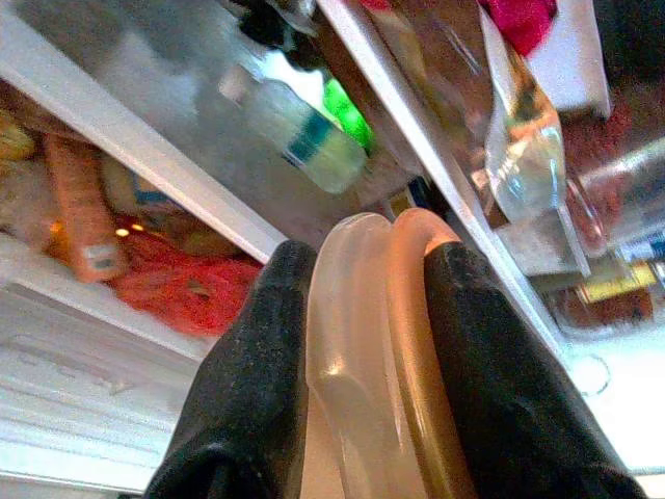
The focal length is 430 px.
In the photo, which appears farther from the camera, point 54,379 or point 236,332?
point 54,379

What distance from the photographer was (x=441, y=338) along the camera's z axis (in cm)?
6.9

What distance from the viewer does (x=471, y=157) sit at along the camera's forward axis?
0.709ft

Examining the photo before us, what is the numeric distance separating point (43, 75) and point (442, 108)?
0.635 ft

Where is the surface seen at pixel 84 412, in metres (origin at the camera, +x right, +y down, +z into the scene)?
(-0.331, 0.215, 0.552)

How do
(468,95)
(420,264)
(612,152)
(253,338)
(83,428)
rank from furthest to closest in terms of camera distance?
(83,428)
(612,152)
(468,95)
(420,264)
(253,338)

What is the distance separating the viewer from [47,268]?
346 mm

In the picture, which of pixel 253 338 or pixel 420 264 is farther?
pixel 420 264

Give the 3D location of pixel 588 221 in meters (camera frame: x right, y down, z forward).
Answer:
(0.175, -0.018, 0.290)

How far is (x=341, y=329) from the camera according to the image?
0.237ft

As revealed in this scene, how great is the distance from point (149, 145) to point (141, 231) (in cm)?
14.1

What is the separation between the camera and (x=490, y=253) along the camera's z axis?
0.306 metres

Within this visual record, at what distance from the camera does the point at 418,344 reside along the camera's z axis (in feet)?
0.229

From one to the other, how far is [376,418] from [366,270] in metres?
0.030

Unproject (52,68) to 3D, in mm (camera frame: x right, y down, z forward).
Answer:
(-141, -90, 210)

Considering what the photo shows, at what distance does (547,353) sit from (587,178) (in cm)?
24.2

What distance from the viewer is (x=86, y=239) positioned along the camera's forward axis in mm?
340

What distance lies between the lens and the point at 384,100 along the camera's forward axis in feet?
0.650

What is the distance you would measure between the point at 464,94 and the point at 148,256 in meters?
0.302

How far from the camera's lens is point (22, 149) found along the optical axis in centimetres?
30.4

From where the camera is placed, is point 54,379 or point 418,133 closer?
point 418,133

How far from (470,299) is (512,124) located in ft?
0.529

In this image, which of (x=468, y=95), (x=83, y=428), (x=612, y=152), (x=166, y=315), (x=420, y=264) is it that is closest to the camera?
(x=420, y=264)
